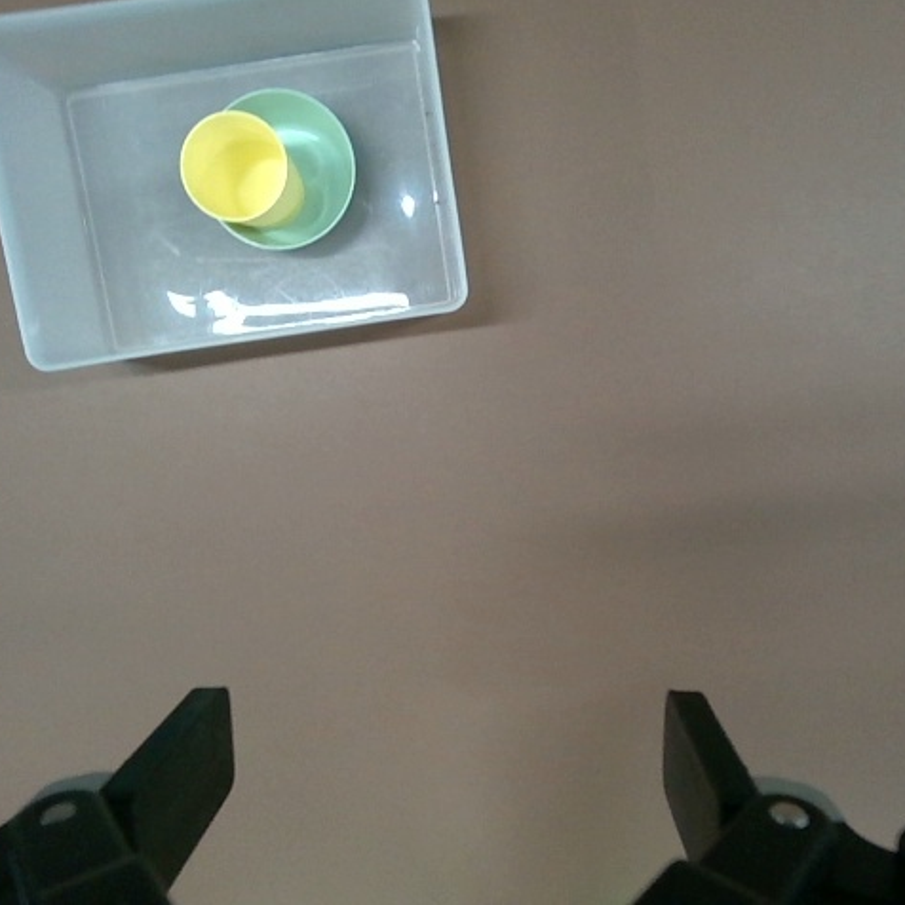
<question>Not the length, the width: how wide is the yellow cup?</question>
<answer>around 7.6cm</answer>
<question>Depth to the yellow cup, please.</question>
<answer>around 52.9cm</answer>
